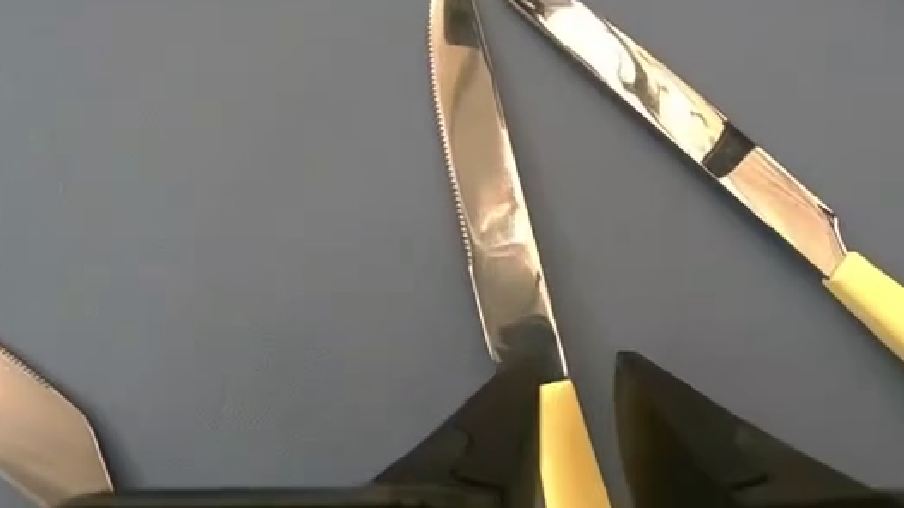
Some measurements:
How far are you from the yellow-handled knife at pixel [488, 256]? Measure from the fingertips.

Roughly 33 mm.

